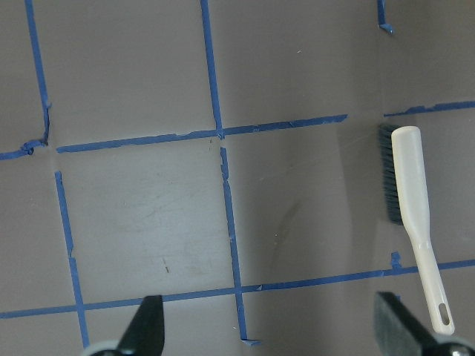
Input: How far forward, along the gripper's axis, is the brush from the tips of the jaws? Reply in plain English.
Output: Close to 295mm.
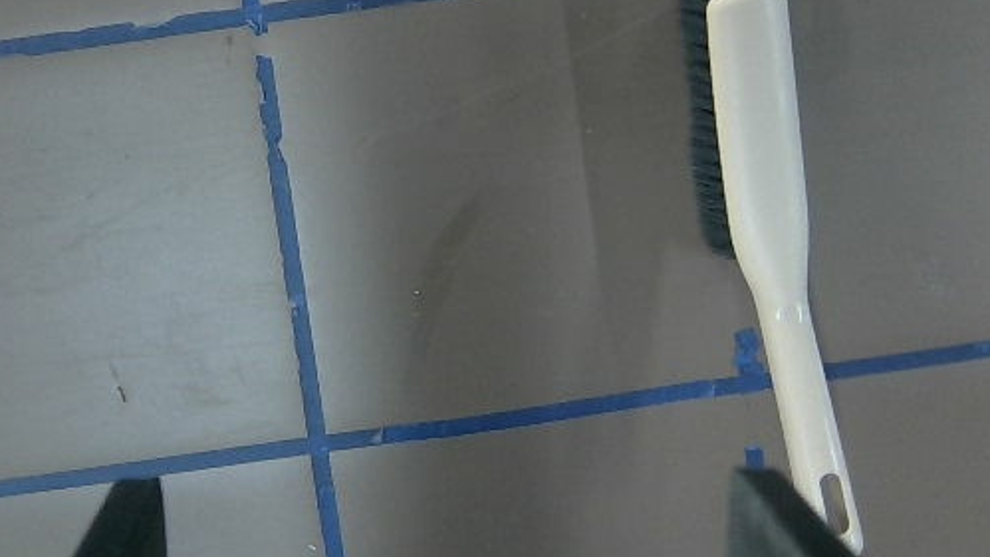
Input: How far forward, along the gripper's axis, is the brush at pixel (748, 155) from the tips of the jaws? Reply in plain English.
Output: Close to 283mm.
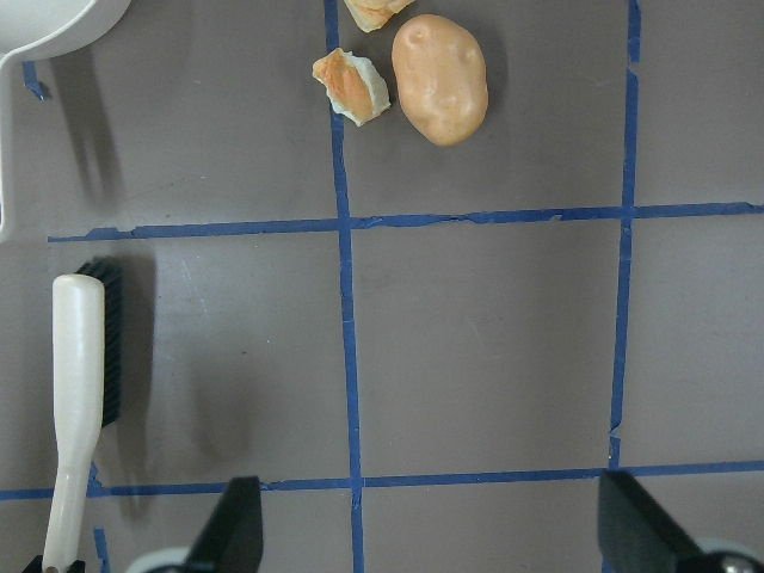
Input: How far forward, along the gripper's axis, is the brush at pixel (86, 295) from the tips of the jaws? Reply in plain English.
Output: Close to 281mm.
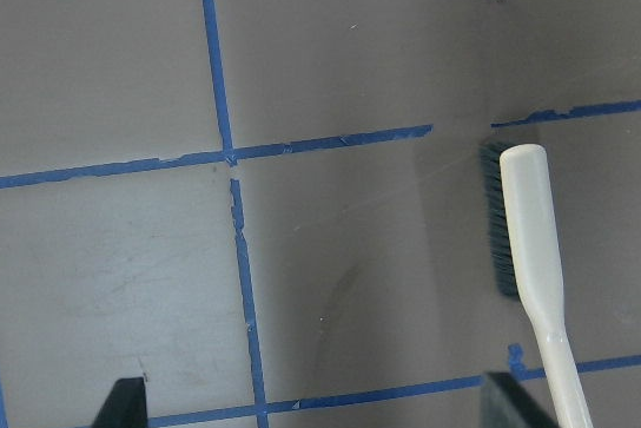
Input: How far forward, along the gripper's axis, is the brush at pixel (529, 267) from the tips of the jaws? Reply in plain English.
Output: Close to 284mm.
